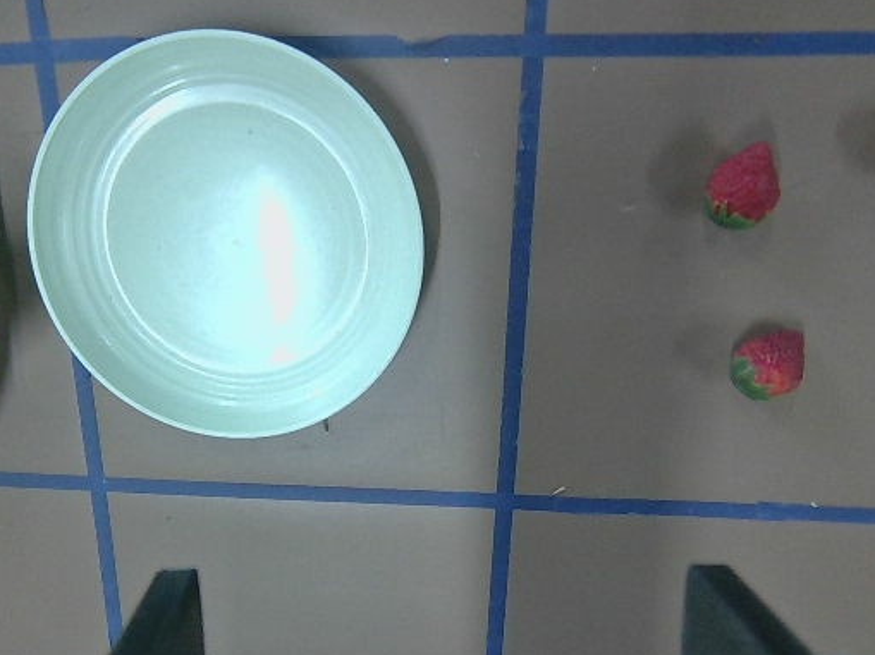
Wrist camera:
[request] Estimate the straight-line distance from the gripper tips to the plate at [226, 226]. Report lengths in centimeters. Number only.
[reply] 28.8
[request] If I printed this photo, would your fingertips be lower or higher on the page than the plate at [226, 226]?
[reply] lower
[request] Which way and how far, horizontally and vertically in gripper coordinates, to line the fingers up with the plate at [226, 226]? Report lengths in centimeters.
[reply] left 9.7, up 6.7
